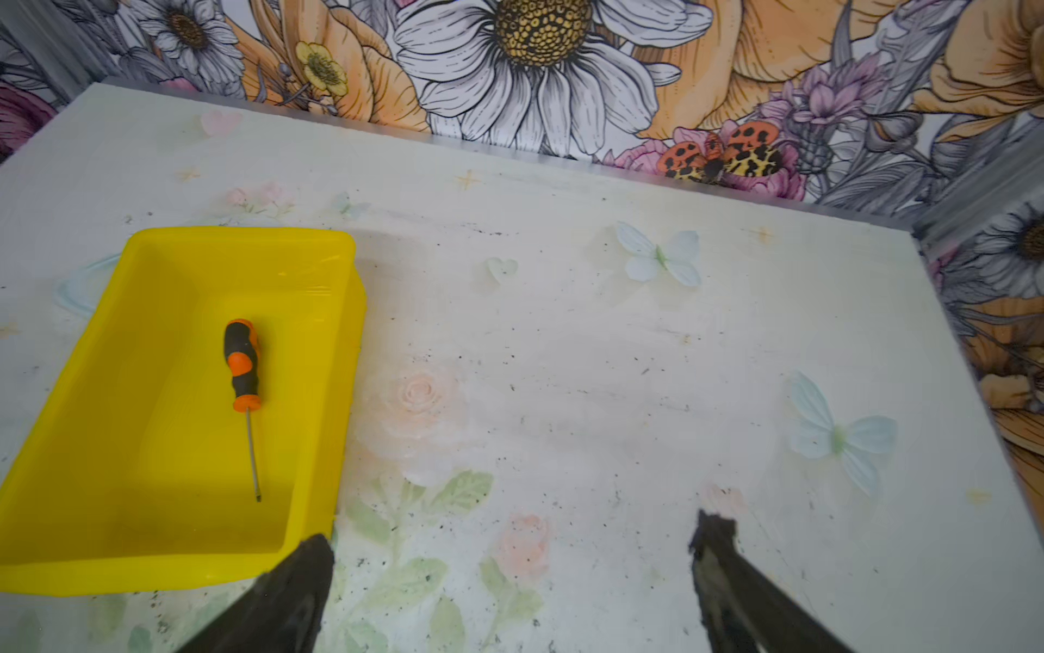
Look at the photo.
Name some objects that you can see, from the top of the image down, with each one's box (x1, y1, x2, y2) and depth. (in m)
1. yellow plastic bin: [0, 227, 366, 595]; 0.283 m
2. orange and black screwdriver: [224, 319, 261, 502]; 0.316 m

